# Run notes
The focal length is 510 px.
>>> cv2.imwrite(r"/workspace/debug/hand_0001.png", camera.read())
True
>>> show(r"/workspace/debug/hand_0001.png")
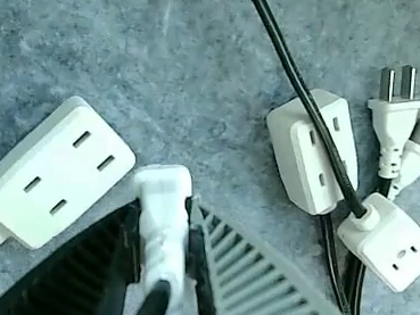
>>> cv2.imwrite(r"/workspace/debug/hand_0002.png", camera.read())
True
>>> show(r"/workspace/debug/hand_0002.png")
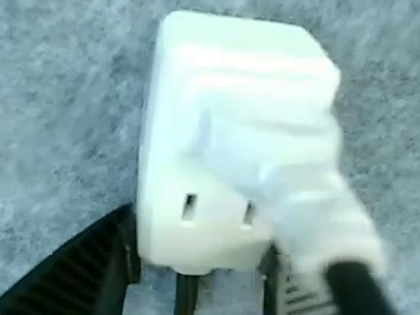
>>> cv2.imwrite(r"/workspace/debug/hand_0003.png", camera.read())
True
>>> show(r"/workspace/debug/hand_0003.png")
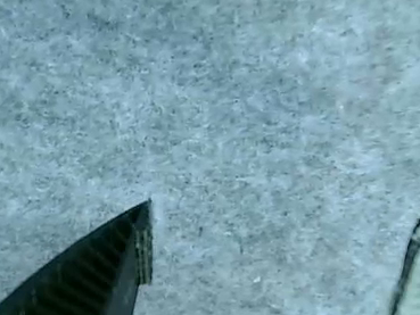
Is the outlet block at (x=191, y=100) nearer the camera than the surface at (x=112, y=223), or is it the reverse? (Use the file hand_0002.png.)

The outlet block at (x=191, y=100)

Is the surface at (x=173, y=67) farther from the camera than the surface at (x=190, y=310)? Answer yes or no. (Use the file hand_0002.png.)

No

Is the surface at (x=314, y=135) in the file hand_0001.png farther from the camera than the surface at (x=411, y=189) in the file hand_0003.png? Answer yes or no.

Yes

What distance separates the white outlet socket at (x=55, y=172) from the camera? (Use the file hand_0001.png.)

7.0 inches

